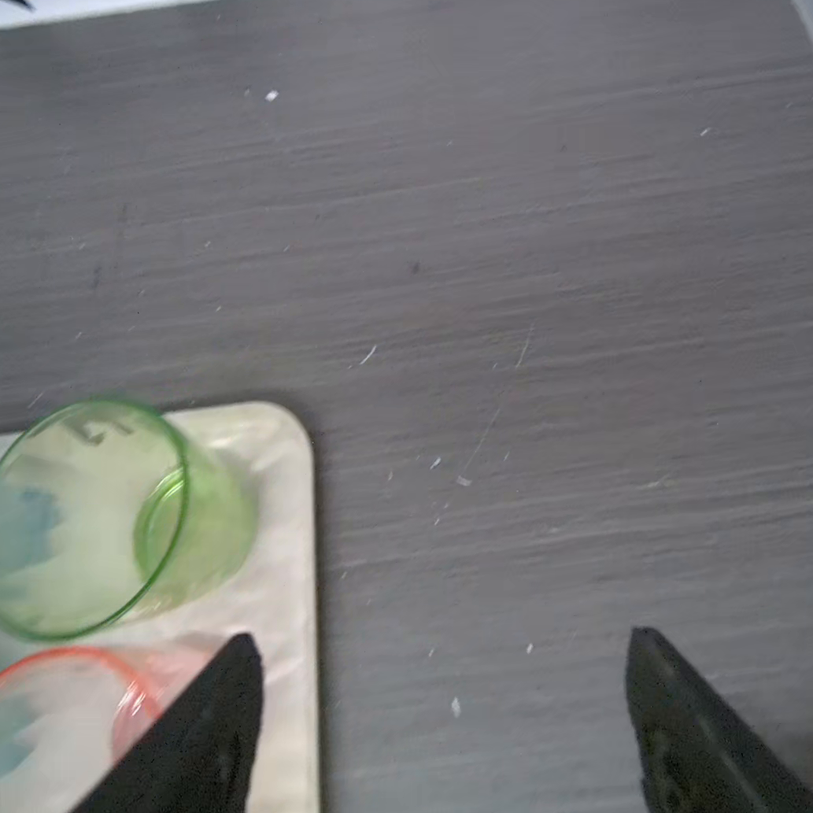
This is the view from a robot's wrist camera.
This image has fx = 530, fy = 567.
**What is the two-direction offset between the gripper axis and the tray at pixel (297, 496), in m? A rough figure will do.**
left: 0.09, then down: 0.11

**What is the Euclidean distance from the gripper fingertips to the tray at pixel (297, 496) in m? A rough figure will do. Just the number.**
0.22

